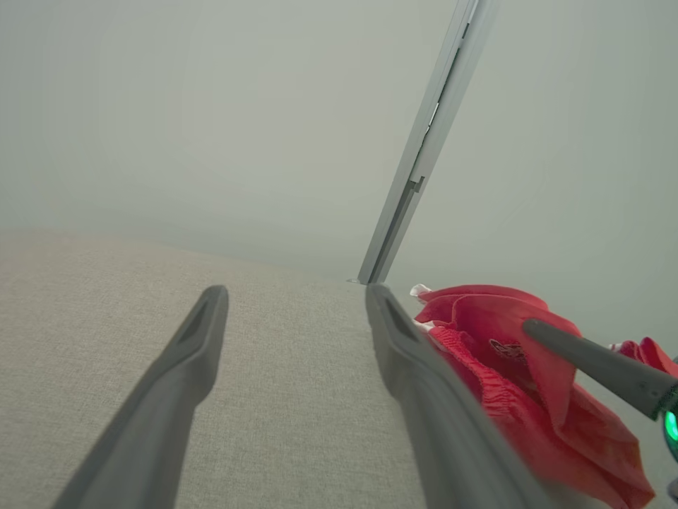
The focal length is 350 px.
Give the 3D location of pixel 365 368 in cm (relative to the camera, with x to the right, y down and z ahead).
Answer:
(2.5, 10.6, 32.1)

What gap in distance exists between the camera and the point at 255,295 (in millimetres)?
385

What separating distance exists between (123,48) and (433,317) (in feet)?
2.153

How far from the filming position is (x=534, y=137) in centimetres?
74.9

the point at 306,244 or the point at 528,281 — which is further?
the point at 528,281

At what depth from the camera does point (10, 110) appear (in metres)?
0.569

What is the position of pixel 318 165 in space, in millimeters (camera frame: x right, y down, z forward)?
(-41, -177, 708)

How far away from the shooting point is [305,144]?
68.5 centimetres

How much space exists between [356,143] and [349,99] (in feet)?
0.269

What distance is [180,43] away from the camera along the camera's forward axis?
22.74 inches

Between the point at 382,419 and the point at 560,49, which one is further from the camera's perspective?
the point at 560,49

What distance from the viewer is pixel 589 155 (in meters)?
0.780

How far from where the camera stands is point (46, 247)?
0.359 meters

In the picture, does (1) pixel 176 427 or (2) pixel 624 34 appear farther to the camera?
(2) pixel 624 34

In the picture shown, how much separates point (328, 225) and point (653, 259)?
833mm

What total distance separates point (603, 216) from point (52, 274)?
104.6cm

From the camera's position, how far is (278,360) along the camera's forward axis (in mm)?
296
